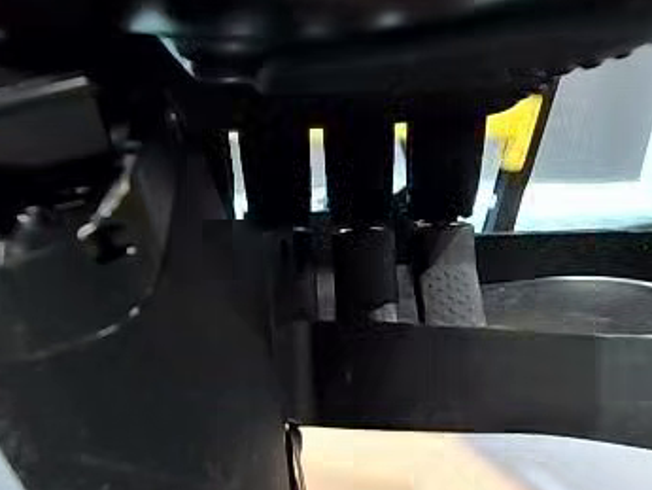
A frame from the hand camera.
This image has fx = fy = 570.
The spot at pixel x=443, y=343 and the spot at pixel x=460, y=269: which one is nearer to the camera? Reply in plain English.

The spot at pixel x=443, y=343 is the nearer one.

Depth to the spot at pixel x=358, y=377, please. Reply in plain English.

Its depth is about 9.6 cm.

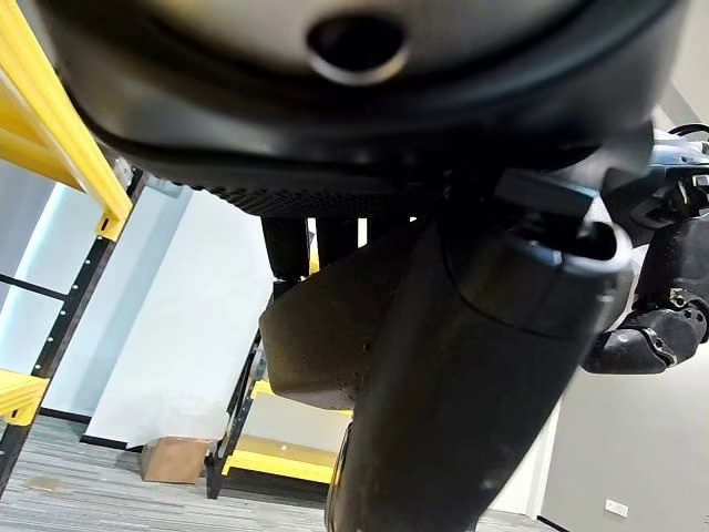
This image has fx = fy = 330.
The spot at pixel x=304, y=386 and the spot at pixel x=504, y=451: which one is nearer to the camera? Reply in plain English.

The spot at pixel x=504, y=451 is the nearer one.

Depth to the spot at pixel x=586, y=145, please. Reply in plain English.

Its depth is about 5.5 cm.

